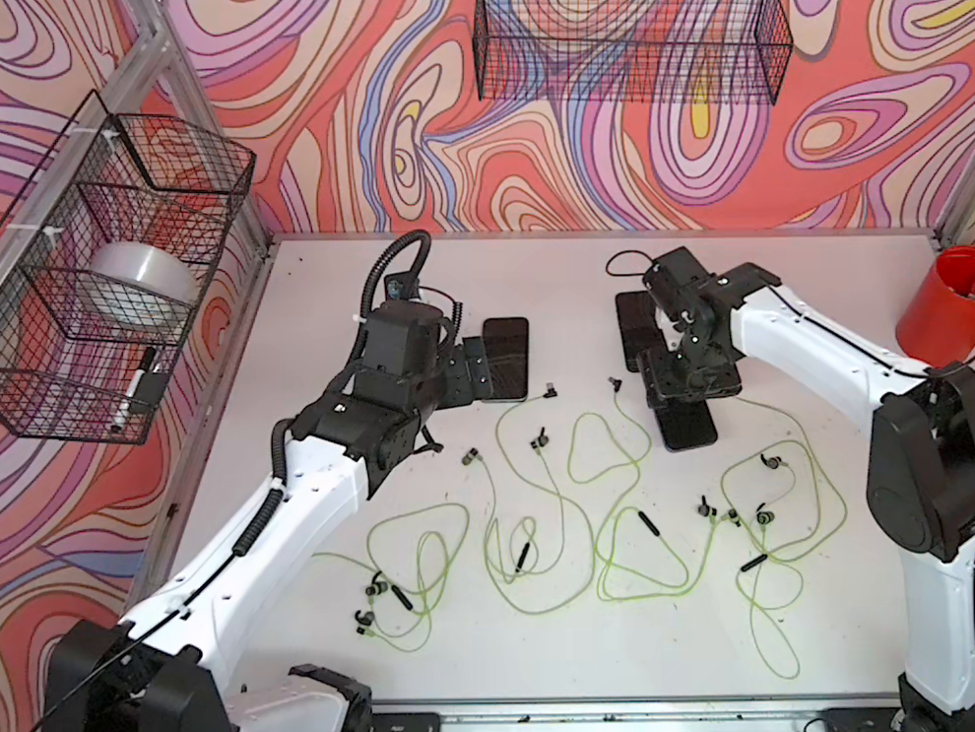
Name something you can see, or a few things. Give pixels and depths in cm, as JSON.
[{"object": "white tape roll", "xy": [136, 279], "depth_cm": 74.3}]
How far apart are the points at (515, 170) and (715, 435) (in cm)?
53.8
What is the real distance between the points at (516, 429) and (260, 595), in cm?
54.9
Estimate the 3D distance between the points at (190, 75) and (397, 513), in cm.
66.7
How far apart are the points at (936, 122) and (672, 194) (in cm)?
41.5
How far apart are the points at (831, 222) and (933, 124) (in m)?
0.225
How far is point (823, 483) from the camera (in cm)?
94.6
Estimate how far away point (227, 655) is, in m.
0.430
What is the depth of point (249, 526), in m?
0.477
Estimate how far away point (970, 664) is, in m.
0.622
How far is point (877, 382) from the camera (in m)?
0.561
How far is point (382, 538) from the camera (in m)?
0.901
